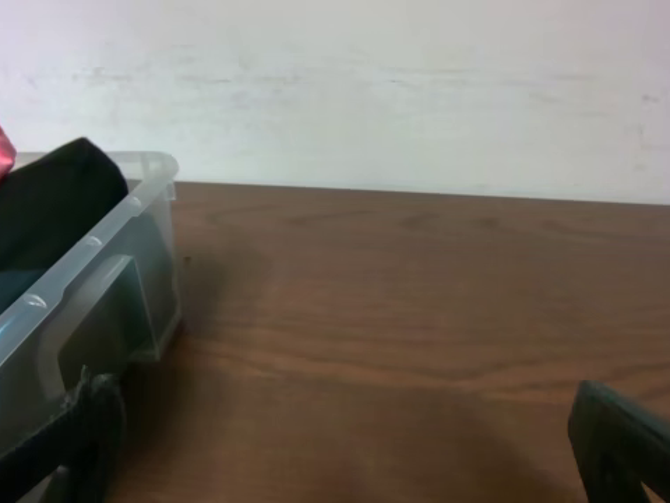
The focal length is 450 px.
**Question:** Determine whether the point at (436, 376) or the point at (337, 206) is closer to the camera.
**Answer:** point at (436, 376)

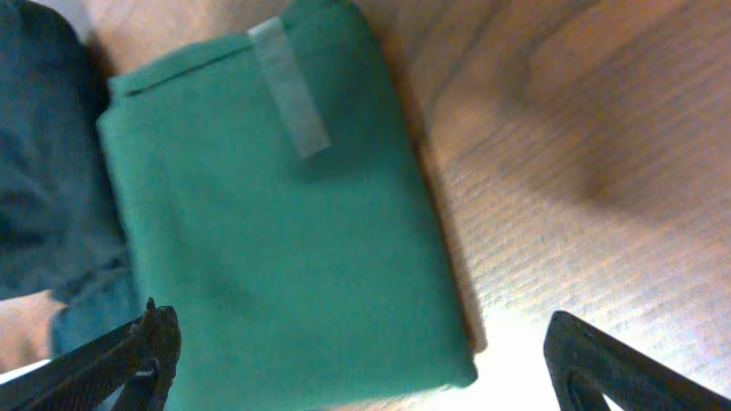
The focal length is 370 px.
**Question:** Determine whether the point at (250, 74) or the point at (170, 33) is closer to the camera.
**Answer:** point at (250, 74)

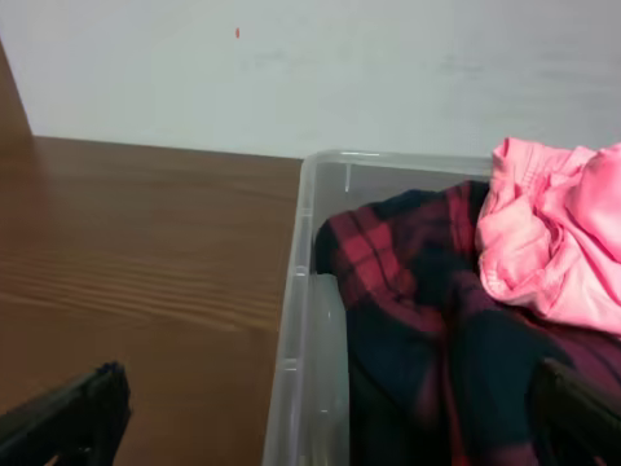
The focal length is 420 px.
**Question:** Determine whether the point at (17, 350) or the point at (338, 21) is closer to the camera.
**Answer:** point at (17, 350)

